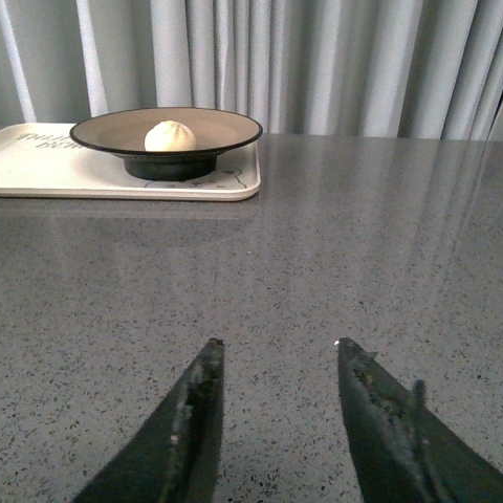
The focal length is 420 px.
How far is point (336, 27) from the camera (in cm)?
60.7
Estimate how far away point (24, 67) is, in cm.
64.8
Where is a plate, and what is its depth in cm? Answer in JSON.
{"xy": [117, 133], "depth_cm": 54.1}
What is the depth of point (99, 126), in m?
0.533
